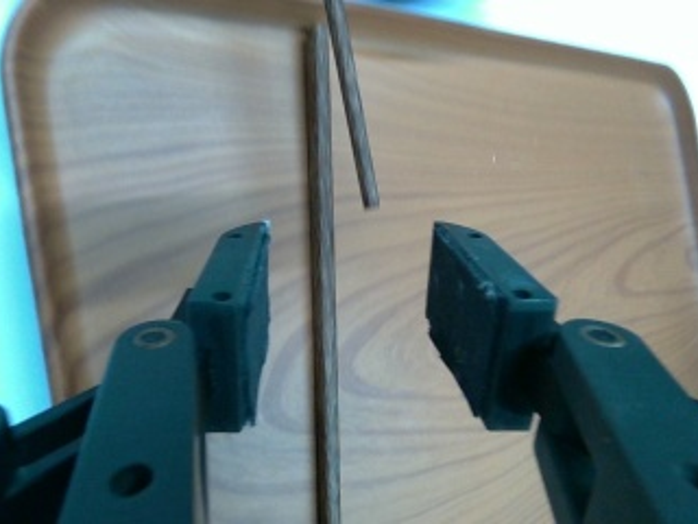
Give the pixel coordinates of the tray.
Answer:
(531, 197)
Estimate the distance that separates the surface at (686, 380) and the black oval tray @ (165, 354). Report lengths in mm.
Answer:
I don't see any black oval tray in this image.
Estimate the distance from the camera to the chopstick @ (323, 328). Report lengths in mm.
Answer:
150 millimetres
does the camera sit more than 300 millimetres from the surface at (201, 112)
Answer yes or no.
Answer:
no
